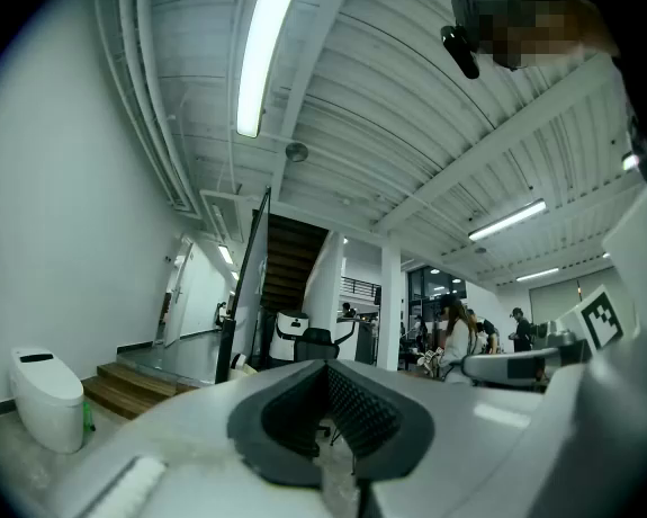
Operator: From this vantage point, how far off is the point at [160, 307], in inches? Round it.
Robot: 87 in from the camera.
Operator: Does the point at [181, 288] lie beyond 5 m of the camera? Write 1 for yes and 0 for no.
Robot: 0
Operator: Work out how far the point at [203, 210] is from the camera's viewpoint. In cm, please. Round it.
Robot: The camera is 239 cm from the point at [203, 210].
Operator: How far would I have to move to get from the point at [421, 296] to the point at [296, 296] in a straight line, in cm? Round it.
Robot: Looks like 408 cm.
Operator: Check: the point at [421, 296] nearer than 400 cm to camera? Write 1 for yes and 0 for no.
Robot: 0
